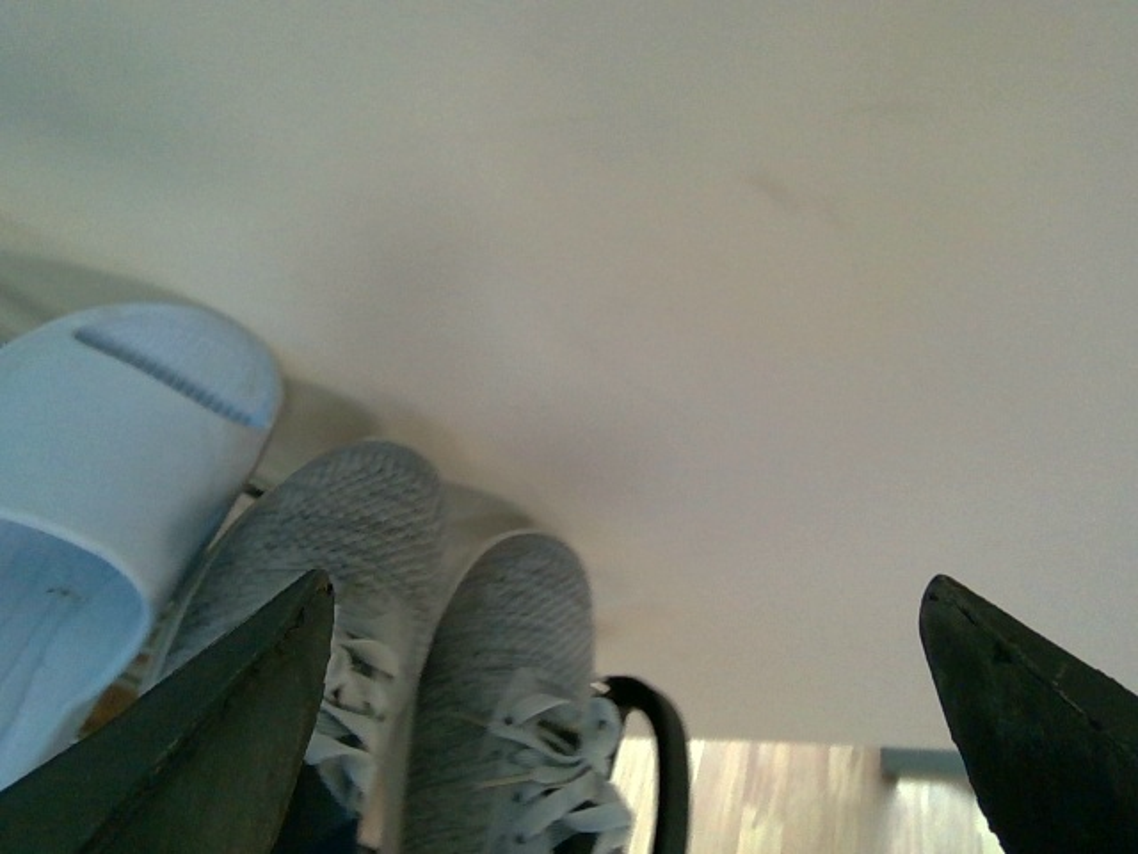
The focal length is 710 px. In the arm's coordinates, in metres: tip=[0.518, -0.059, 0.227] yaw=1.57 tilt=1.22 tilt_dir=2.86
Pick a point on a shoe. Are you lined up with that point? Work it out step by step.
Shoe: at (516, 739)
Where the gripper would land if it went straight down: (255, 754)
Offset right in the picture: about 0.093 m
Offset up in the picture: about 0.017 m
Picture right, in the arm's axes = (cos(yaw), sin(yaw)) = (cos(1.57), sin(1.57)) = (0.001, 1.000)
Picture up, in the arm's axes = (-sin(yaw), cos(yaw)) = (-1.000, 0.001)
Move = offset right * picture right + offset up * picture up = 0.093 * (0.001, 1.000) + 0.017 * (-1.000, 0.001) = (-0.017, 0.093) m
Target = tip + move = (0.518, -0.059) + (-0.017, 0.093) = (0.501, 0.034) m
Distance to move = sqrt((-0.017)^2 + 0.093^2) = 0.095 m
Lined up (within 0.02 m)? 0.095 >= 0.02, so no
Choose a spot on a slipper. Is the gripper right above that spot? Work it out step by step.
Slipper: at (139, 404)
Where the gripper would land if it went straight down: (255, 754)
Offset right in the picture: about -0.063 m
Offset up in the picture: about 0.102 m
Picture right, in the arm's axes = (cos(yaw), sin(yaw)) = (cos(1.57), sin(1.57)) = (0.001, 1.000)
Picture up, in the arm's axes = (-sin(yaw), cos(yaw)) = (-1.000, 0.001)
Move = offset right * picture right + offset up * picture up = -0.063 * (0.001, 1.000) + 0.102 * (-1.000, 0.001) = (-0.102, -0.063) m
Target = tip + move = (0.518, -0.059) + (-0.102, -0.063) = (0.416, -0.122) m
Distance to move = sqrt((-0.102)^2 + (-0.063)^2) = 0.120 m
Lined up (within 0.02 m)? 0.120 >= 0.02, so no
